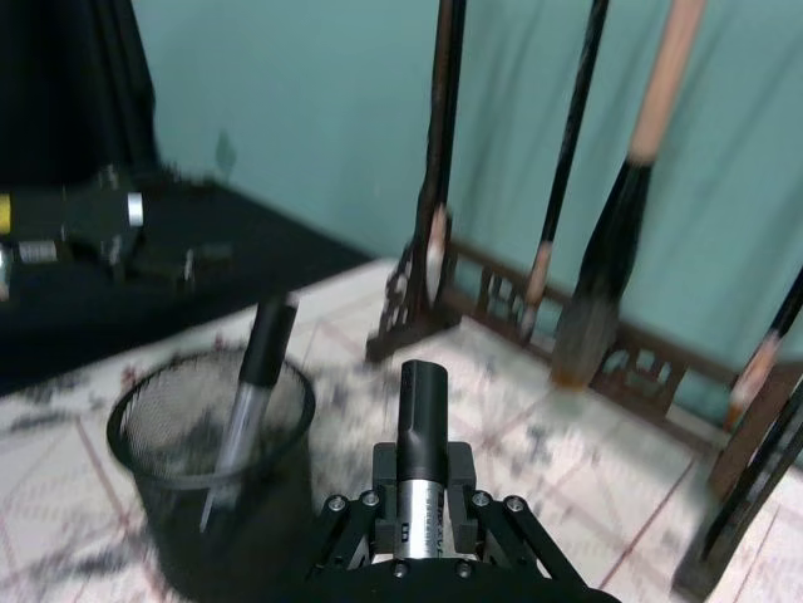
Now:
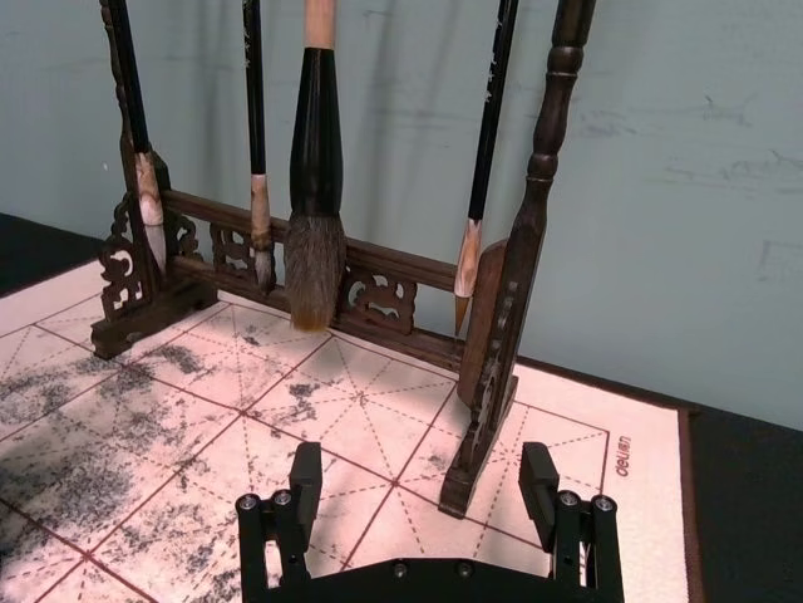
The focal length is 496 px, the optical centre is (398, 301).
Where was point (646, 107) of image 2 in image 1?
out of view
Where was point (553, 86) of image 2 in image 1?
out of view
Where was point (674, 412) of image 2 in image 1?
out of view
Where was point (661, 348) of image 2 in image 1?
out of view
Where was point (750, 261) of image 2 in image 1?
out of view
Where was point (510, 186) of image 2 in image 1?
out of view
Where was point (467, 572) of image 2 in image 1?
on the gripper
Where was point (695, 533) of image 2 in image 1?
out of view
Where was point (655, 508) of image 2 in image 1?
out of view
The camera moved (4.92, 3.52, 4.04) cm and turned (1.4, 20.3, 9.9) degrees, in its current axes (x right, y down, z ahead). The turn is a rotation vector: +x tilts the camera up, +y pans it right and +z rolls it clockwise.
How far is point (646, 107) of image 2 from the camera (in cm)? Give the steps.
Match in image 1: out of view, so can't triangulate
Depth ≈ 28.8 cm
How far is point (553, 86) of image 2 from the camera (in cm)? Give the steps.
Match in image 1: out of view, so can't triangulate
Depth ≈ 18.9 cm
